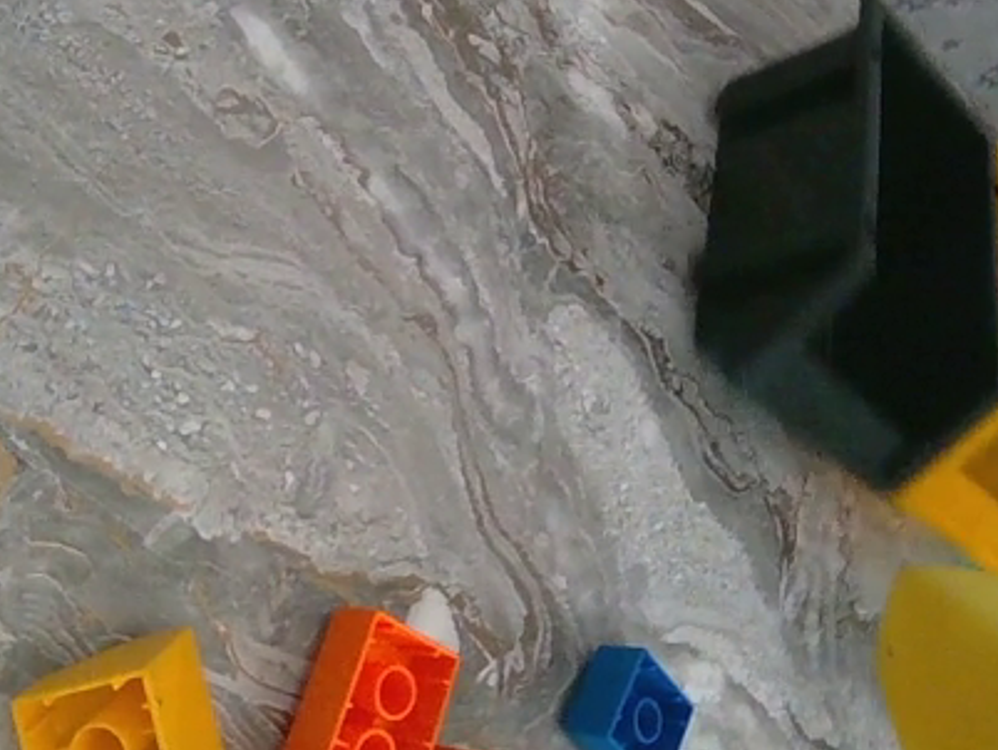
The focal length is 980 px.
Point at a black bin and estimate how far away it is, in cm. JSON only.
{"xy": [850, 264], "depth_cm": 35.1}
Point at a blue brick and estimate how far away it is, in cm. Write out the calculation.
Position in the image: (624, 713)
Opposite edges: (573, 689), (682, 743)
Size in the image = √((682 − 573)² + (743 − 689)²) = 122 px
True size ≈ 4.0 cm
Distance = focal length × true size ÷ size in the image = 980 × 4.0 ÷ 122 = 32.1 cm
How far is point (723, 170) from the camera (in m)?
0.440
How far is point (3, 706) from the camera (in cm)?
21.2
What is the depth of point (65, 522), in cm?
23.0
